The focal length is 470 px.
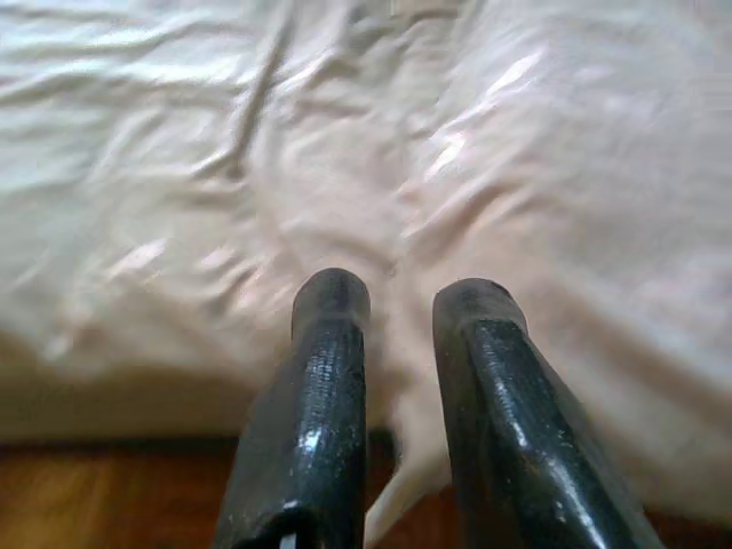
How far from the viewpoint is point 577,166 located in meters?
0.324

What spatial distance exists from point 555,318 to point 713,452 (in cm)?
11.5

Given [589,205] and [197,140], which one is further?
[197,140]

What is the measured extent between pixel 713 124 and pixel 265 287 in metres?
0.370

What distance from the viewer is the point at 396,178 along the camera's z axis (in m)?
0.443

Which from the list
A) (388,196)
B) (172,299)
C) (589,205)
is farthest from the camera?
(388,196)

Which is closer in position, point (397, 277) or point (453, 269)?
point (453, 269)

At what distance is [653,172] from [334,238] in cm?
25.0

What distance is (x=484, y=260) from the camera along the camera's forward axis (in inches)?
12.02

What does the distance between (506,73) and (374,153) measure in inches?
5.53

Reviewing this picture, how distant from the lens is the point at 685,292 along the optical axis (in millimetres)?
288

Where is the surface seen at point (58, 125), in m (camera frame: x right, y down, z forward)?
(-0.296, -0.143, 0.434)

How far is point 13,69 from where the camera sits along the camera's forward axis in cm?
45.9

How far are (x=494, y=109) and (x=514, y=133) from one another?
0.148 feet

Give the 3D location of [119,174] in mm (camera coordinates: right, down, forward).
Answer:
(-228, -92, 417)

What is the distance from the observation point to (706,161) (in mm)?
330

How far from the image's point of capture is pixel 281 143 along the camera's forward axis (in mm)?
452

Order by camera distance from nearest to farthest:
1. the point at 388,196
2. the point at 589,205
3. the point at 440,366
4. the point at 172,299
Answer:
the point at 440,366 → the point at 589,205 → the point at 172,299 → the point at 388,196

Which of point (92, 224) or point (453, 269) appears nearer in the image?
point (453, 269)

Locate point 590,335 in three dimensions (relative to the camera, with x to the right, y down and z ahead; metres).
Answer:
(0.133, 0.036, 0.274)

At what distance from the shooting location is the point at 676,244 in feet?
0.990

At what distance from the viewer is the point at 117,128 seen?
1.441 feet

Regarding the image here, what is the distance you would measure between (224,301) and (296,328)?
0.314 m
